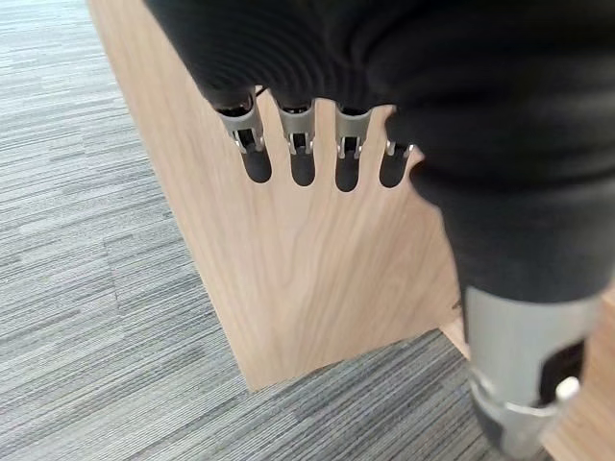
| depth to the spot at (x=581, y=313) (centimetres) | 6.6 |
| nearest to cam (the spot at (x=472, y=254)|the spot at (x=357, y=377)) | spot at (x=472, y=254) |
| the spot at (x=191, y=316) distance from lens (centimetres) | 52.3 |
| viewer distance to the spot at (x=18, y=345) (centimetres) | 46.6 |
